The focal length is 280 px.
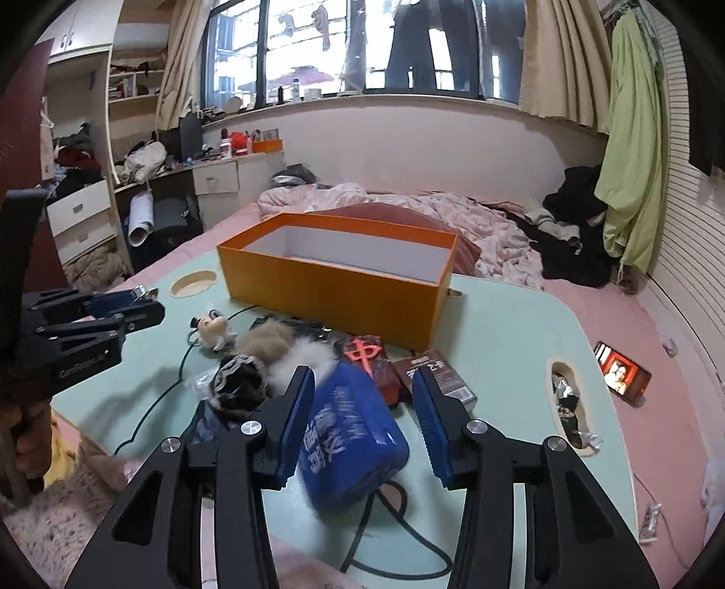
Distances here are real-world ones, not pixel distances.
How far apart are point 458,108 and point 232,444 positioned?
144.8 centimetres

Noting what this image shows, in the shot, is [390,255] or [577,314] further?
[577,314]

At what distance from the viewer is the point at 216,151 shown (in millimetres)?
1320

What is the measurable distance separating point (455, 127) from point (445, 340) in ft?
4.164

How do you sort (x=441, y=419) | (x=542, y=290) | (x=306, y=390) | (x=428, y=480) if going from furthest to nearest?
(x=542, y=290)
(x=428, y=480)
(x=306, y=390)
(x=441, y=419)

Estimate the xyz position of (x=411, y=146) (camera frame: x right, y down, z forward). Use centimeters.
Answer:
(24.8, -78.9, 121.3)

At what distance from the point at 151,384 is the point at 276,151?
5.052 ft

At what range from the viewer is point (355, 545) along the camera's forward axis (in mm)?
104

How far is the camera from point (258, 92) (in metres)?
1.323

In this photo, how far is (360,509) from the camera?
12.3cm

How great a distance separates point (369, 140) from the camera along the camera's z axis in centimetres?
126.5

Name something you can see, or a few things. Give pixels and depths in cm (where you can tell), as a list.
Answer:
- dark card pack [442,376]
- red mahjong-tile block [367,357]: 19.1 cm
- green garment [630,150]
- long window [362,45]

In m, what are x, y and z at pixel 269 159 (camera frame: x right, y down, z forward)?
(-0.507, -0.815, 1.357)

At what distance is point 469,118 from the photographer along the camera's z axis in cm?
102.9

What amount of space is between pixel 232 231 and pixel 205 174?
22.45 inches

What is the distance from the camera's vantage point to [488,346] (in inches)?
9.14

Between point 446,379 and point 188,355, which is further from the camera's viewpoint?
point 188,355

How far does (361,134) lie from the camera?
1257 mm
